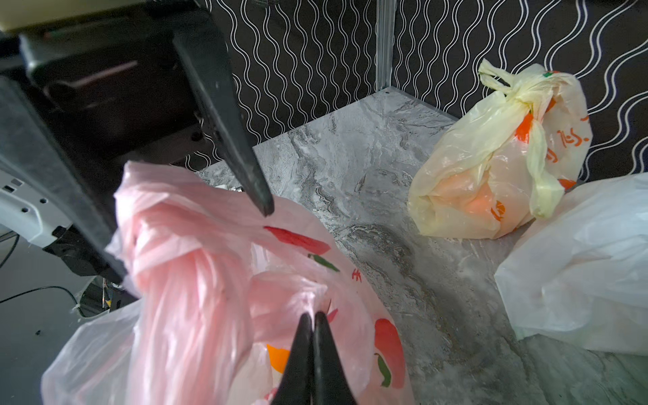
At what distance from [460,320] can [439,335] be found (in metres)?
0.035

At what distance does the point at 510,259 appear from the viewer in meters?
0.255

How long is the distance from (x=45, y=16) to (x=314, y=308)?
143mm

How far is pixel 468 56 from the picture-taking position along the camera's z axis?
0.507 m

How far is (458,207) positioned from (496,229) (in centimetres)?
5.2

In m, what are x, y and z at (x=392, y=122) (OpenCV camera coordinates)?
(0.206, -0.186, 0.596)

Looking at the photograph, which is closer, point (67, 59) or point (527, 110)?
point (67, 59)

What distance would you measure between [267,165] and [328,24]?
39.4cm

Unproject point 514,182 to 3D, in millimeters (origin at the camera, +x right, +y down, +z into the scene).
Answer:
(252, -19, 283)

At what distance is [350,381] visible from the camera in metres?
0.099

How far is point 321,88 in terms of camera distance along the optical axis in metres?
0.703

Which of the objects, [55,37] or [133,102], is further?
[133,102]

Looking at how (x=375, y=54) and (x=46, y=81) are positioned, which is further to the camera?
(x=375, y=54)

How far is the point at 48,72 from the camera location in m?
0.081

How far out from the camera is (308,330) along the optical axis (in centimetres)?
7.9

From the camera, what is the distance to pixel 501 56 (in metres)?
0.454

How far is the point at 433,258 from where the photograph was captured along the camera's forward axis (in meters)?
0.350
